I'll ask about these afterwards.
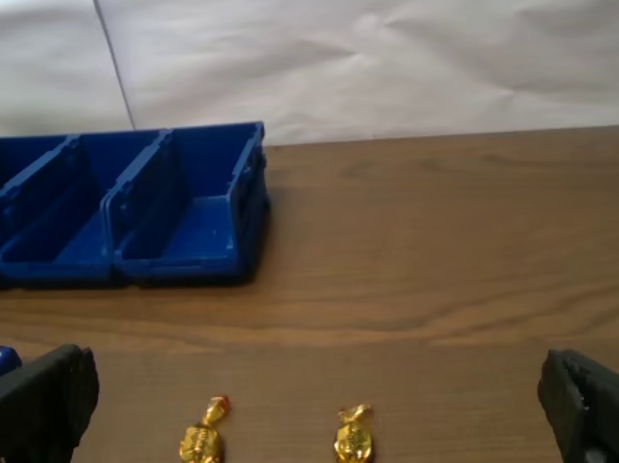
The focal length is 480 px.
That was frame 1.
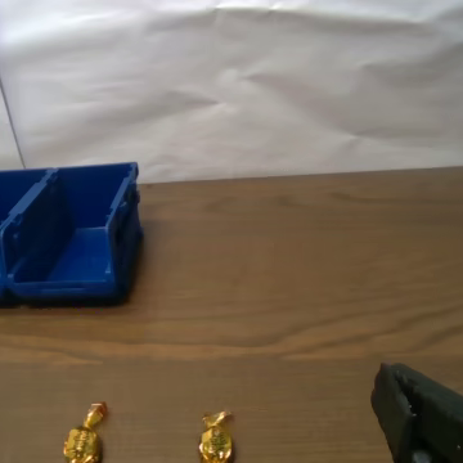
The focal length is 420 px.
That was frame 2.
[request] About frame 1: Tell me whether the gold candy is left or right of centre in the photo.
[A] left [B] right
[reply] A
